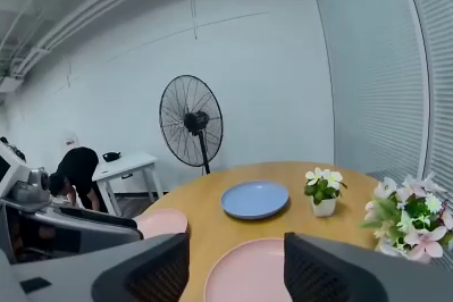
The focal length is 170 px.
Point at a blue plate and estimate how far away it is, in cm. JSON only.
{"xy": [249, 200], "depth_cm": 63.6}
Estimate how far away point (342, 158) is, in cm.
146.1
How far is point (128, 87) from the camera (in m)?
2.101
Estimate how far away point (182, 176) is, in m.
2.274
